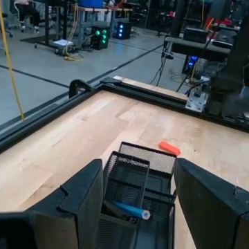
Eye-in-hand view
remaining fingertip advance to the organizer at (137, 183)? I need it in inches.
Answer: 6.7 inches
